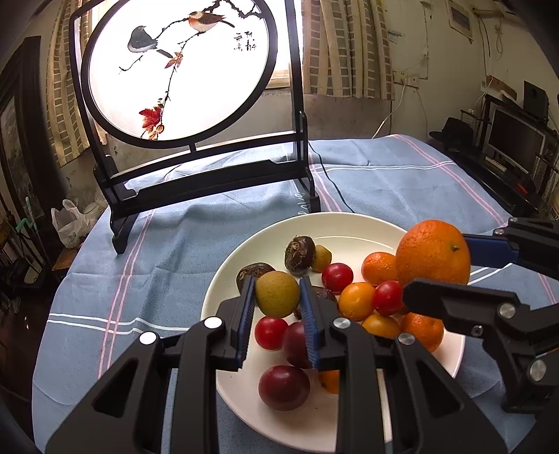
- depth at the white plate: 10 inches
